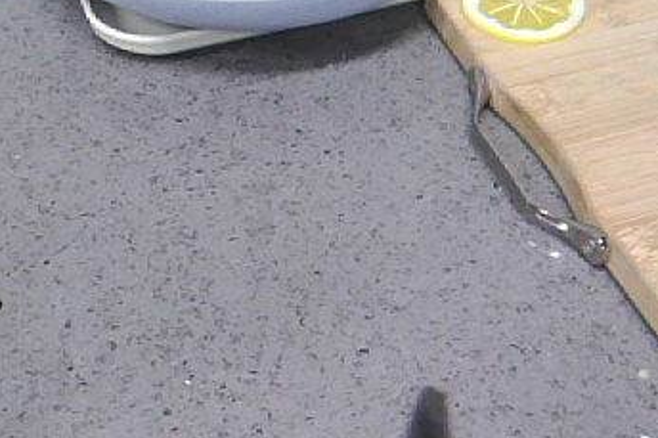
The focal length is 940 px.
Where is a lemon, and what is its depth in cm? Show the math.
Pixel: (515, 2)
Edge pixels: (463, 4), (584, 4)
Size in the image = 584 - 463 = 121 px
Physical size ≈ 5.6 cm
Depth = focal length · physical size / size in the image = 940 · 5.6 / 121 = 43.5 cm
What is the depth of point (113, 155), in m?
0.401
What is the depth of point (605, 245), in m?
0.356
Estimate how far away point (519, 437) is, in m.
0.318
